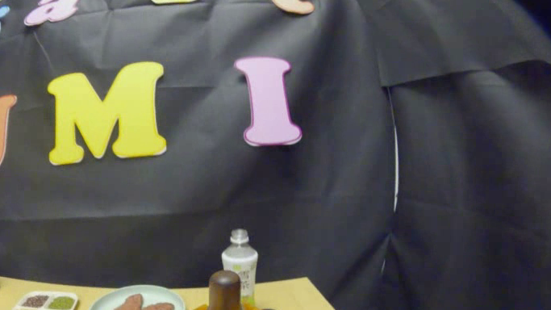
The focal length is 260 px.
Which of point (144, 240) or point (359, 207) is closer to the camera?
point (144, 240)

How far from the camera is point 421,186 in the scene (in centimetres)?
68.9

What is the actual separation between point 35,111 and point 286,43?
2.588 ft

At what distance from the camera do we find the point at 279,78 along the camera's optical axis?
736 mm

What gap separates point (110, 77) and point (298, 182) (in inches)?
24.87

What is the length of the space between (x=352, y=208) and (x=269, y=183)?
279 millimetres

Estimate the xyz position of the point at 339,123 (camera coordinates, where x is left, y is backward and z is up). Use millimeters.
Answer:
(-198, -786, 115)

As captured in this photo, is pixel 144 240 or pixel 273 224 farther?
pixel 273 224

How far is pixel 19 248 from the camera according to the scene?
16.99 inches

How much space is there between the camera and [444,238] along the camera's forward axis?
0.576 m

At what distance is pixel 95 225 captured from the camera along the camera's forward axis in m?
0.538

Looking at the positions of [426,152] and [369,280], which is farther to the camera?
[369,280]

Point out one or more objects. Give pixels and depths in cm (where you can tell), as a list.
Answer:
- small bottle (240, 261): 37.2 cm
- pale green plate (106, 303): 37.1 cm
- spoon (224, 298)
- divided white dish (44, 304): 30.2 cm

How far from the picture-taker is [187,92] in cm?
66.2

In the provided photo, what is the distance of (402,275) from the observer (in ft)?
2.240

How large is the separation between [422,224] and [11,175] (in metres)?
1.230

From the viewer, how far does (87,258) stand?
514mm

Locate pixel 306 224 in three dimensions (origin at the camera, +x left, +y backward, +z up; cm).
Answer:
(-9.5, -71.9, -22.4)
